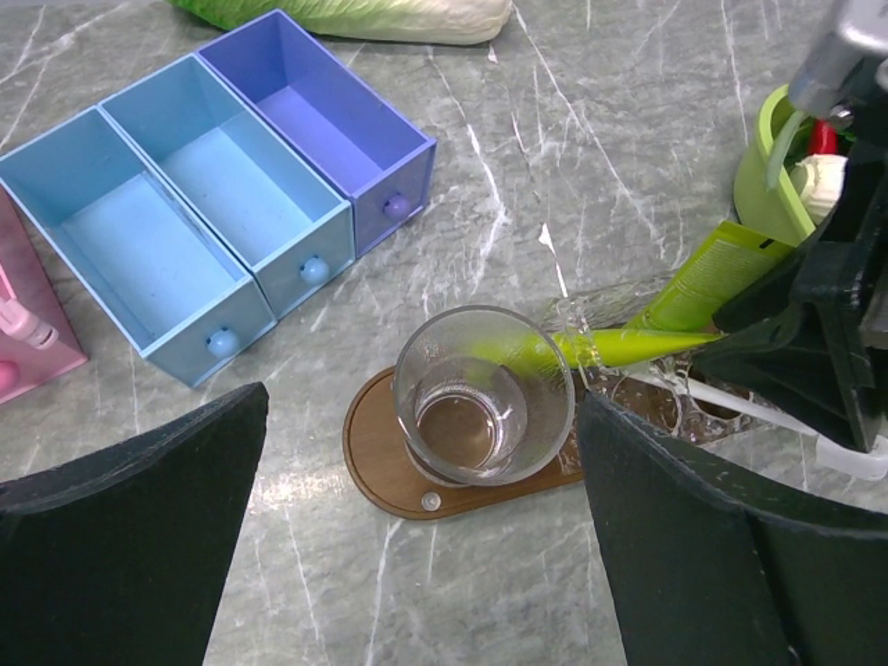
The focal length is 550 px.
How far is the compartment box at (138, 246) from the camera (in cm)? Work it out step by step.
Real size ≈ 18.4 cm
Endpoints: (46, 133), (231, 358)
Size in the image = √((231 − 46)² + (358 − 133)²) = 291 px
Depth = focal length × real size ÷ size in the image = 550 × 18.4 ÷ 291 = 34.8 cm
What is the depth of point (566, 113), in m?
0.486
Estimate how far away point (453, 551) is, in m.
0.346
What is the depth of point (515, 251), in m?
0.429
